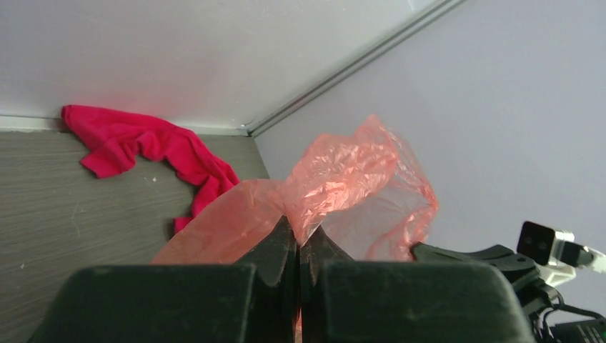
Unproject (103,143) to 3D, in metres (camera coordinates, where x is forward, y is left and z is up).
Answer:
(0.550, 0.358, 0.054)

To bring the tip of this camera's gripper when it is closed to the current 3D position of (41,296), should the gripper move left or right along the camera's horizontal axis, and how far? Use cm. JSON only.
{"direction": "left", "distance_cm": 36.3}

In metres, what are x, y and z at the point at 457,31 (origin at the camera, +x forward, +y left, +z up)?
(0.734, -0.370, 0.342)

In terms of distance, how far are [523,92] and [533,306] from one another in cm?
57.3

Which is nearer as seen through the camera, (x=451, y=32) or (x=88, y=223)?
(x=88, y=223)

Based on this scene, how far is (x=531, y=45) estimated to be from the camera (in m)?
0.669

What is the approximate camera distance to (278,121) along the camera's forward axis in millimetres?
984

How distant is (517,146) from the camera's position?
69.6cm

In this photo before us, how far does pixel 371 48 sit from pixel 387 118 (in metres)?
0.187

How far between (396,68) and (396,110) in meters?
0.108

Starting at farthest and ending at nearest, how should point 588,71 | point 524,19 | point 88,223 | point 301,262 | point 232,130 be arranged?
point 232,130 → point 524,19 → point 588,71 → point 88,223 → point 301,262

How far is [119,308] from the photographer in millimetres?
31

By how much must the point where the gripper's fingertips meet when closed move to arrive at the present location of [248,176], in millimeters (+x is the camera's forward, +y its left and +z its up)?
(759, 158, 10)

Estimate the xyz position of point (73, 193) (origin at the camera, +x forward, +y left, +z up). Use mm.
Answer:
(513, 386, -33)

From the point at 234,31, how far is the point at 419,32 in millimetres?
486

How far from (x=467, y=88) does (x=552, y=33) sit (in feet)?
0.615

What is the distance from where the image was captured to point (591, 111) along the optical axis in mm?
631

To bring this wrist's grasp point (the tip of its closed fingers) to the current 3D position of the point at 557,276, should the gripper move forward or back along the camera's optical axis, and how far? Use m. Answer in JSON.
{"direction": "forward", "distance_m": 0.161}

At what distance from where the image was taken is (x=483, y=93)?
2.359 feet

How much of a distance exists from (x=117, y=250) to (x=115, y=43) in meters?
0.337

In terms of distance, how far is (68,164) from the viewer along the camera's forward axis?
1.722ft

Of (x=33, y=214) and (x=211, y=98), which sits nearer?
(x=33, y=214)

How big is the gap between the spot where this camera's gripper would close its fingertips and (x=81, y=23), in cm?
43.6

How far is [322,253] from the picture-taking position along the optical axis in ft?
0.284

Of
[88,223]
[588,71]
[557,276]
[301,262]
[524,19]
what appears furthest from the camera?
[524,19]

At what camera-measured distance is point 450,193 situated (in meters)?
0.769

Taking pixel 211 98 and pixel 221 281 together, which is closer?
pixel 221 281
